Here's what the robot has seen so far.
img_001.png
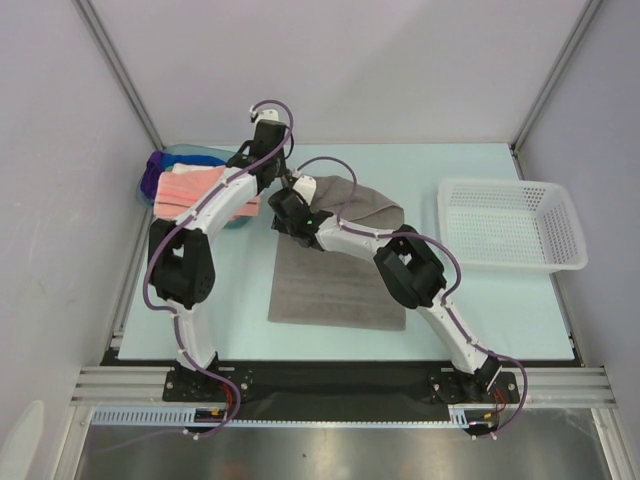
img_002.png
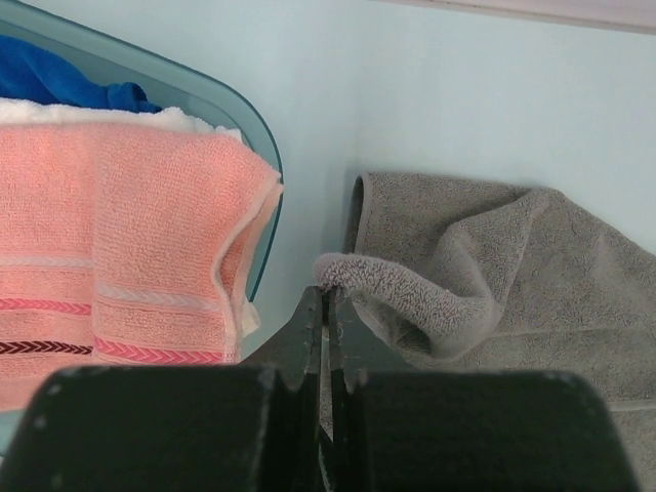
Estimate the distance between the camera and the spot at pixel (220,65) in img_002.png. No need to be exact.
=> 32 cm
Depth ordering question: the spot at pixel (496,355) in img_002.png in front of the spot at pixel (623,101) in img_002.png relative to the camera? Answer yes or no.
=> Yes
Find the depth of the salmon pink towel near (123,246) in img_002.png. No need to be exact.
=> 19 cm
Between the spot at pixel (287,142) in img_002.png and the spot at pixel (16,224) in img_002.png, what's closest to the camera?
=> The spot at pixel (16,224) in img_002.png
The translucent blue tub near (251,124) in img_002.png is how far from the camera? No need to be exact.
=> 24 cm
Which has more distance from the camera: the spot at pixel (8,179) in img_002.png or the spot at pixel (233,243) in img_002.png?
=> The spot at pixel (8,179) in img_002.png
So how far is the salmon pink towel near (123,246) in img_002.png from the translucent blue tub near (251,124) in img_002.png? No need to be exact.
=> 10 cm
